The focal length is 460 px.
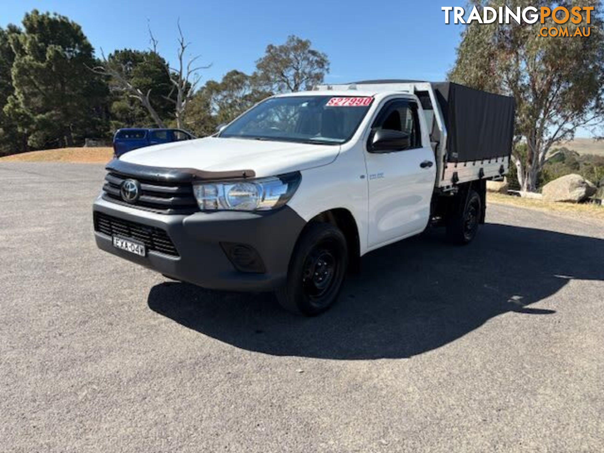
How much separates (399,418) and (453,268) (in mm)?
3466

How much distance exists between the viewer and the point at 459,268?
5879 millimetres

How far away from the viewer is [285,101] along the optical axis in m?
5.29

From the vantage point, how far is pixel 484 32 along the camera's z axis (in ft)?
62.3

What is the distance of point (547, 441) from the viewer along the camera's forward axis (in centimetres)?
258

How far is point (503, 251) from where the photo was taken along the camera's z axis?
6.91m

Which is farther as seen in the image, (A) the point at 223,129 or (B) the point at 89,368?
(A) the point at 223,129

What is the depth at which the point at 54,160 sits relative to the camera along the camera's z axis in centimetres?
2877

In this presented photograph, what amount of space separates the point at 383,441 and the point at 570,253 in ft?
19.2

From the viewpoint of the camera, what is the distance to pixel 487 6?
18.9 metres

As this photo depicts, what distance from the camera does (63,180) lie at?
14.5 metres

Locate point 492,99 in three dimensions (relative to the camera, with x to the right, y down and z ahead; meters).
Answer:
(3.02, -2.02, 7.29)

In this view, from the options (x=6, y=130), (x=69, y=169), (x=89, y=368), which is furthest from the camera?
(x=6, y=130)

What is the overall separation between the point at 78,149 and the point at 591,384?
34.8m

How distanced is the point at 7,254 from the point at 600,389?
20.1 feet

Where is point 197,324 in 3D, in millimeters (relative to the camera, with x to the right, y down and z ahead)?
(-881, 821, 3859)

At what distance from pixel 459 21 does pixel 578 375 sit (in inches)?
758

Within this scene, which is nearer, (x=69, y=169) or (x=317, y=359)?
(x=317, y=359)

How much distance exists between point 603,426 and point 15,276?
5253 mm

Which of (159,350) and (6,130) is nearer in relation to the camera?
(159,350)

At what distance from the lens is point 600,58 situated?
1753cm

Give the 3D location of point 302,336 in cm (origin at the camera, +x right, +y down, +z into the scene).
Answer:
(0, 89, 371)

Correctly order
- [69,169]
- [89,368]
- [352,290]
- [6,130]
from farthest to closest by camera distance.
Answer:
[6,130]
[69,169]
[352,290]
[89,368]
